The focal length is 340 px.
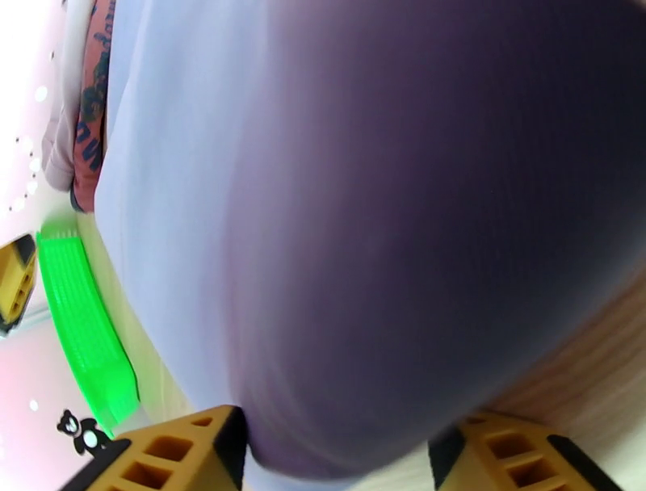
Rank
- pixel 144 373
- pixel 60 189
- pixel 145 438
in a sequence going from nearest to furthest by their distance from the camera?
pixel 145 438
pixel 60 189
pixel 144 373

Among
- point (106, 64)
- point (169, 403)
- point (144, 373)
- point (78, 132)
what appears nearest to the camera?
point (106, 64)

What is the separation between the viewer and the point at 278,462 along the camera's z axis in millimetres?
93

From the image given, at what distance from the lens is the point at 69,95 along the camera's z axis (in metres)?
0.199

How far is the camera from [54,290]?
0.383m

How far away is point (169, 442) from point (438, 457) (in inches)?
2.93

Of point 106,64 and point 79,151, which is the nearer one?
point 106,64

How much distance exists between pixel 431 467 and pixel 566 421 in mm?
46

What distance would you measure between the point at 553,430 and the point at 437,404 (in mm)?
34

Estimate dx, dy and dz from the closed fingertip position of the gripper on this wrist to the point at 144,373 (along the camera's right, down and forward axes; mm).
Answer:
(-240, 101, 269)

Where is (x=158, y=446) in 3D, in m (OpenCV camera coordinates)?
(-0.043, 0.047, 0.065)

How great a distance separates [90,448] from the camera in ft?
1.410

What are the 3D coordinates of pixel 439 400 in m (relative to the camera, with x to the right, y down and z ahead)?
(0.027, 0.037, 0.077)

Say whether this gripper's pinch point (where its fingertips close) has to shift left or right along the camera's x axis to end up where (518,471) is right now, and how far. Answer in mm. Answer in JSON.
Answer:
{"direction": "right", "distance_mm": 40}

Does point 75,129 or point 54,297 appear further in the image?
point 54,297

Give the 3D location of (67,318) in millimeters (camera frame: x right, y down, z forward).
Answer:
(-398, 96, 377)

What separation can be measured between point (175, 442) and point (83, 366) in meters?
0.431

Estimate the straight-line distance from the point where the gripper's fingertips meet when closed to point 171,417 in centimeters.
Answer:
34.9

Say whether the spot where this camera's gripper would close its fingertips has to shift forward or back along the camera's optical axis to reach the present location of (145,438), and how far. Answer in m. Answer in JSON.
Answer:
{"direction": "back", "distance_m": 0.027}

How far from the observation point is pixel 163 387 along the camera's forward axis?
304 mm

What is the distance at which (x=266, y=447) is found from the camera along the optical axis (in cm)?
9.2

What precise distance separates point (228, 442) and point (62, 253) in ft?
1.875

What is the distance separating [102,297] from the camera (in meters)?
0.435

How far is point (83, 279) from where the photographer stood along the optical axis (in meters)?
0.442

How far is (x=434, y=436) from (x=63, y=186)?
1.224 ft

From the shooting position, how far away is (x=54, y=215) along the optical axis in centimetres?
47.0

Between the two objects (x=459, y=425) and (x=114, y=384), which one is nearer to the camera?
(x=459, y=425)
